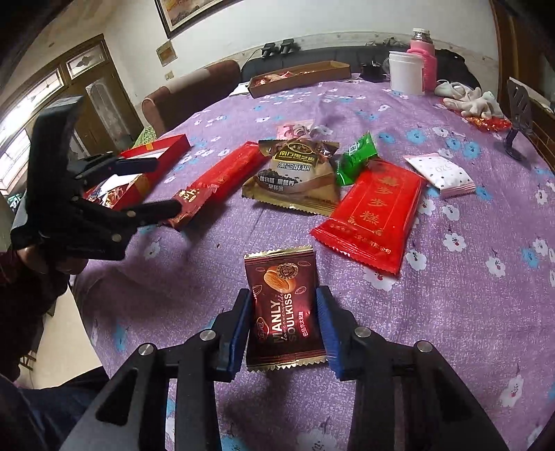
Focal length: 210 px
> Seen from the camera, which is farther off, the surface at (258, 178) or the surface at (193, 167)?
the surface at (193, 167)
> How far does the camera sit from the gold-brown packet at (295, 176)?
16.7 cm
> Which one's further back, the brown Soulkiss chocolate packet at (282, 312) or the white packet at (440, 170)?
the white packet
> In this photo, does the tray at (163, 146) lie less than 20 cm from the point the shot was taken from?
no
